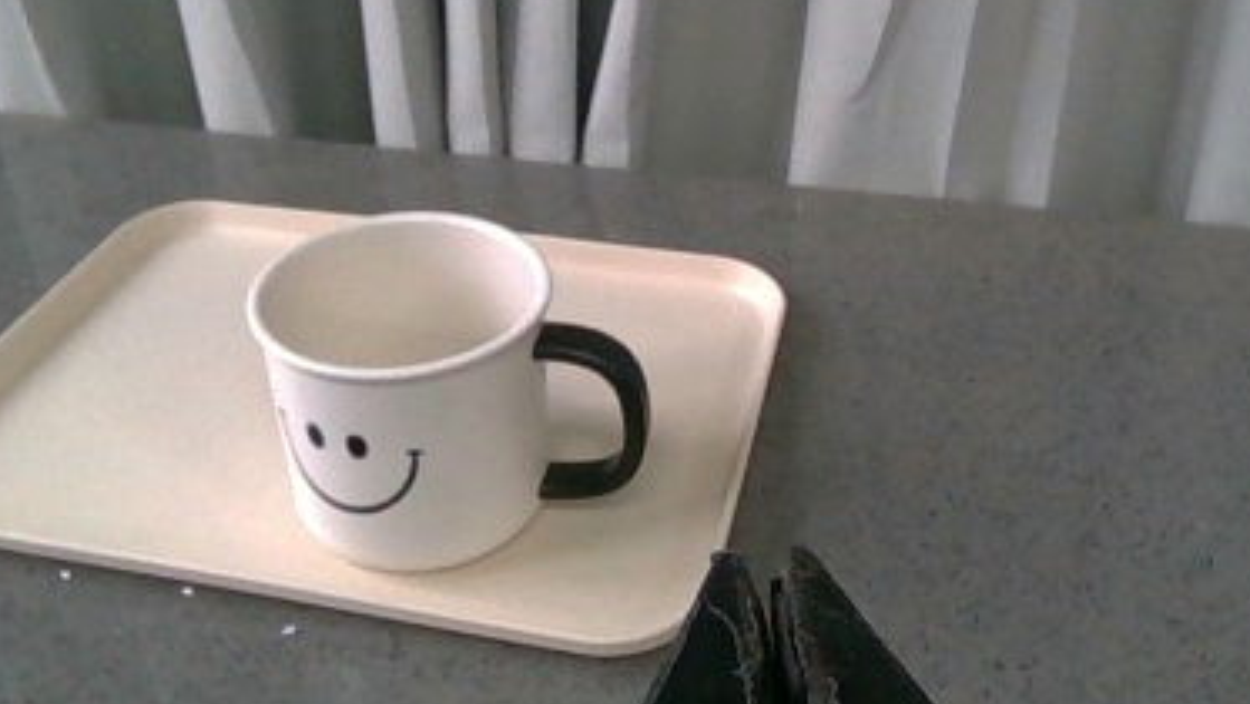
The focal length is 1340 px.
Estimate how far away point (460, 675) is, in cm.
40.0
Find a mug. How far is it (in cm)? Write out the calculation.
Position in the image: (407, 387)
Endpoints: (279, 426), (613, 340)
Size in the image = sqrt((613 - 279)**2 + (426 - 340)**2) = 345 px
True size ~ 10.5 cm
Distance from the camera = focal length * true size / size in the image = 1340 * 10.5 / 345 = 40.8 cm
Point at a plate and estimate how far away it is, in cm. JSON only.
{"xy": [92, 414], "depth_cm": 50.8}
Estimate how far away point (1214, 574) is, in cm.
43.5
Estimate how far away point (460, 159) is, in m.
0.691
